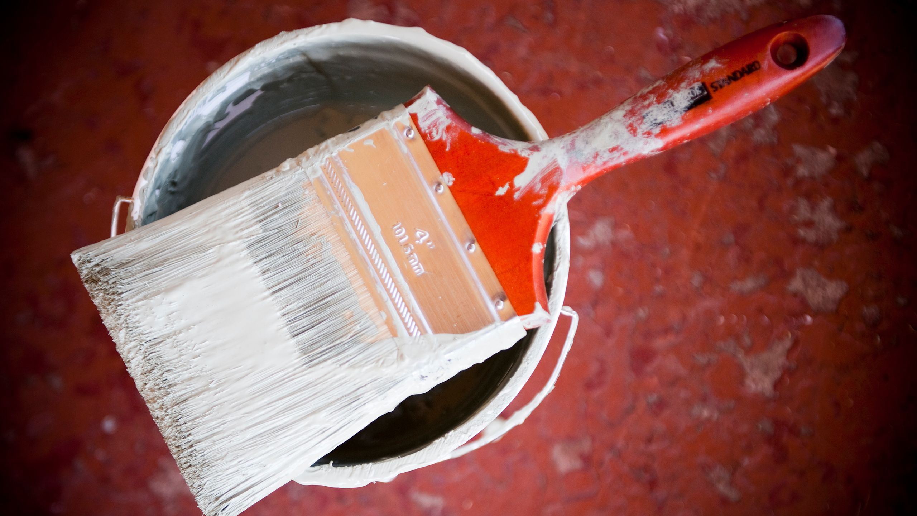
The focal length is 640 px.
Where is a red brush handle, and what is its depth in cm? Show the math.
Position in the image: (608, 144)
Edge pixels: (465, 214), (843, 27)
Size in pixels = sqrt((843 - 465)^2 + (214 - 27)^2) = 422 px
Actual size: about 16.7 cm
Distance from the camera = focal length * actual size / size in pixels = 640 * 16.7 / 422 = 25.3 cm
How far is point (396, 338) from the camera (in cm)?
25.4
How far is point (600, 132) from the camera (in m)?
0.25
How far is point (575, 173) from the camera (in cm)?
25.3
